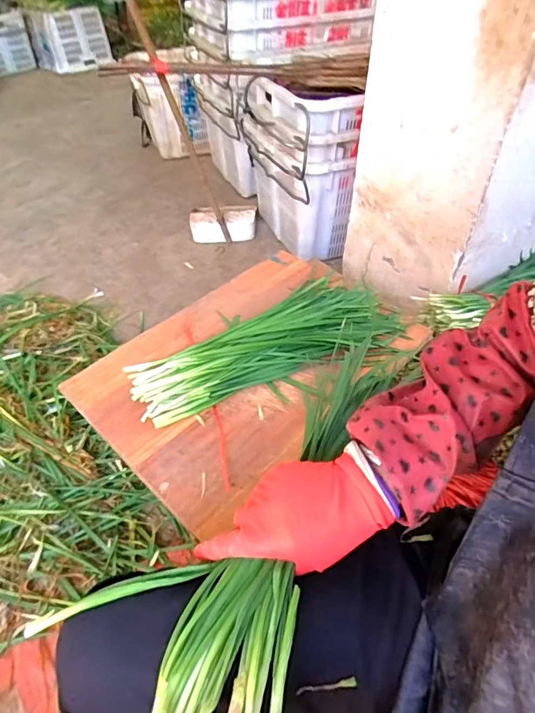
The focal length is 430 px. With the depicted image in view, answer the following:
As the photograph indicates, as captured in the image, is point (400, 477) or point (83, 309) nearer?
point (400, 477)

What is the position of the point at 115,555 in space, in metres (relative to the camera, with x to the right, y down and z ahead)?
(-0.269, 0.352, 0.765)

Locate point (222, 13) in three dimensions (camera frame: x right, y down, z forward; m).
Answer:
(-0.122, -0.928, 1.169)

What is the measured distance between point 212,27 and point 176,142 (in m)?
0.535

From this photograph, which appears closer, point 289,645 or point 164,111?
point 289,645

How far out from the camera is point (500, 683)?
235 mm

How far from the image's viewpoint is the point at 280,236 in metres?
1.438

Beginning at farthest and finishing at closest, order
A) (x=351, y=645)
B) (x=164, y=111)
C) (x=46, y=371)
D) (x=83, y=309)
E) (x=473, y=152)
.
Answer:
(x=164, y=111), (x=83, y=309), (x=46, y=371), (x=473, y=152), (x=351, y=645)

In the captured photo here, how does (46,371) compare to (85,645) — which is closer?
(85,645)

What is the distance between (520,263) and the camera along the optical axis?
1.026 meters

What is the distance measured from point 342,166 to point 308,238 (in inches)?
8.46

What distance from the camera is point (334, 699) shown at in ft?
1.150

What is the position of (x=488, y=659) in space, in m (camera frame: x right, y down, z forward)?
(0.122, 0.167, 0.238)

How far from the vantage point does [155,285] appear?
1.305m

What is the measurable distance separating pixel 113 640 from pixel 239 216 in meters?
1.277

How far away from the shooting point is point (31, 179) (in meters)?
1.681

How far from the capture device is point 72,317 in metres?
1.178

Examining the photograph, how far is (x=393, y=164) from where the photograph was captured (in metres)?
0.957

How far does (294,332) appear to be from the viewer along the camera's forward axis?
707mm

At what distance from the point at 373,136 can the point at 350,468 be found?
0.896m

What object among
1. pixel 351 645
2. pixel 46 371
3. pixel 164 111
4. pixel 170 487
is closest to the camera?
pixel 351 645

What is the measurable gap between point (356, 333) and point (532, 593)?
1.799 ft

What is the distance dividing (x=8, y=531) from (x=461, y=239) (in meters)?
1.040
